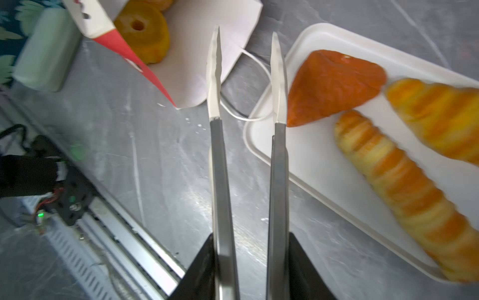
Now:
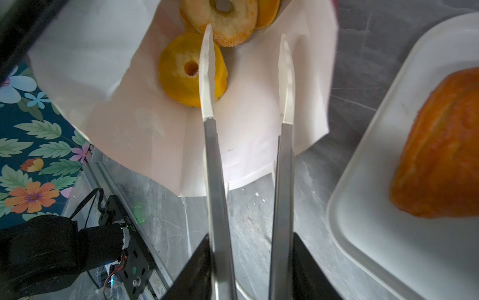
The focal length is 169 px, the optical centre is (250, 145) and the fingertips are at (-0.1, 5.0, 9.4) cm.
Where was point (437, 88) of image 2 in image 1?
[307, 58]
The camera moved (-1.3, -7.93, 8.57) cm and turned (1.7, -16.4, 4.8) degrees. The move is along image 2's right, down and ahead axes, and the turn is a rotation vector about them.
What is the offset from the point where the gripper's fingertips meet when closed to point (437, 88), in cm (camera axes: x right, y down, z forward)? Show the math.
In image 1: (307, 58)
Lens distortion: small
Corrected for the turn = (307, 58) rotated by (-1.7, 16.4, -4.8) degrees = (358, 45)
Shift in x = 358 - 437 = -79 px
Pixels from centre = 358 - 250 = 108 px
Depth = (focal length * move right - pixels from centre * move ahead) / shift = (169 * (-1.3) - 108 * 8.57) / (-79) = (-219.7 - 925.56) / (-79) = -1145.26 / (-79) = 14.5 cm
Right of the camera ≈ 16.2 cm
Down from the camera ≈ -4.7 cm
From the fingertips = (right, down, depth) - fingertips = (16.2, -4.7, 14.5) - (-0.1, 5.0, 9.4) = (16.3, -9.7, 5.1) cm
If I closed now, would that point be between the fingertips? no
